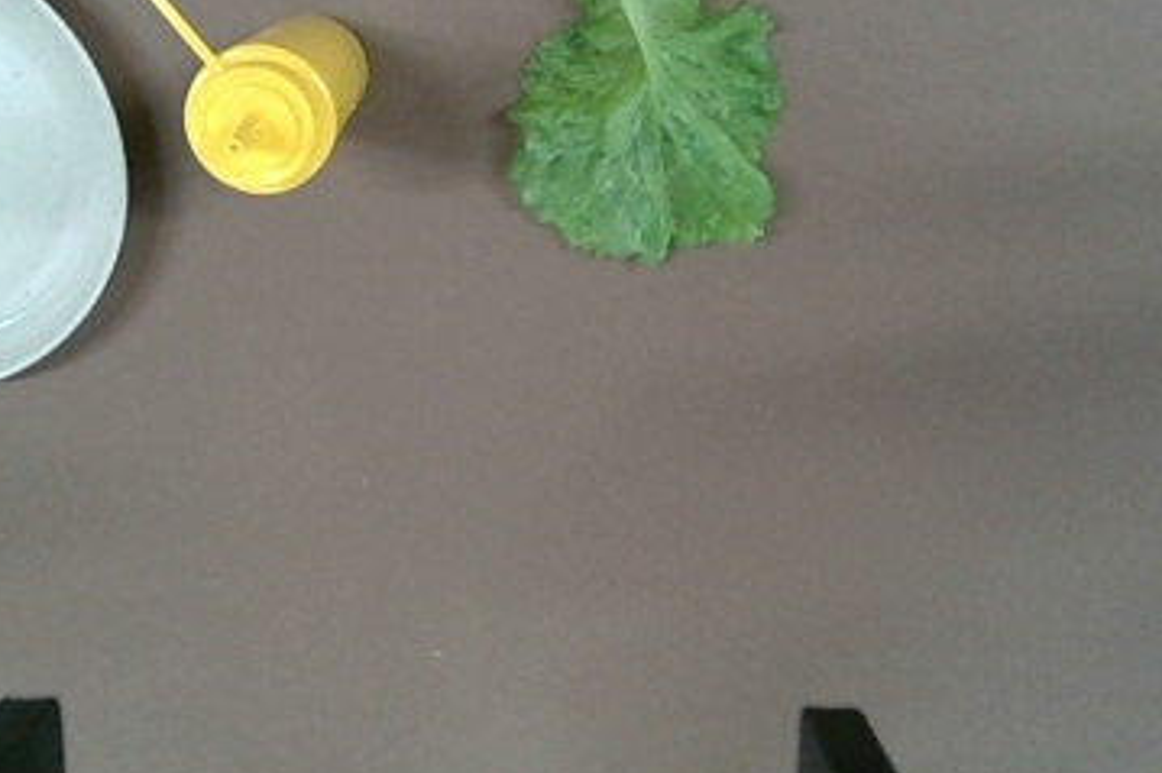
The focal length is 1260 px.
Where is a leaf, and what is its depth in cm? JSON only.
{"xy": [652, 105], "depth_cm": 50.8}
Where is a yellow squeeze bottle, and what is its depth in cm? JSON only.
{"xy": [270, 98], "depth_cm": 38.2}
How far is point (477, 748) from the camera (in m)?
0.62
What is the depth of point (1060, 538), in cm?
58.9
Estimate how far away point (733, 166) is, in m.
0.52
